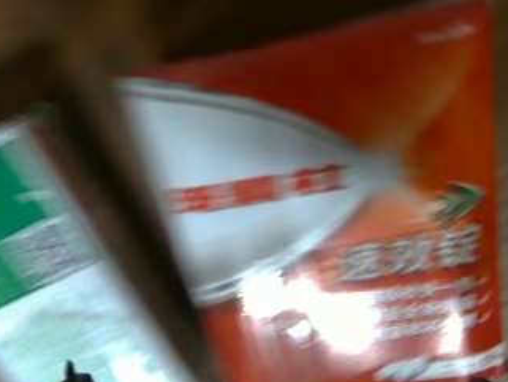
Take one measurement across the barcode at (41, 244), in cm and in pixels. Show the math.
True size ≈ 1.3 cm
Edges: (32, 225), (58, 277)
Apparent size = √((58 - 32)² + (277 - 225)²) = 58 px
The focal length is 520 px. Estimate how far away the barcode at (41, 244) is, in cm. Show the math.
Depth = focal length · true size / apparent size = 520 · 1.3 / 58 = 11.7 cm
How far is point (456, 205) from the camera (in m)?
0.104
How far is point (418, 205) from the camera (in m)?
0.104
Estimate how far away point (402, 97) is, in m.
0.096
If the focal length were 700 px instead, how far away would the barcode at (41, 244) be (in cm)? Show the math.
Depth = focal length · true size / apparent size = 700 · 1.3 / 58 = 15.7 cm
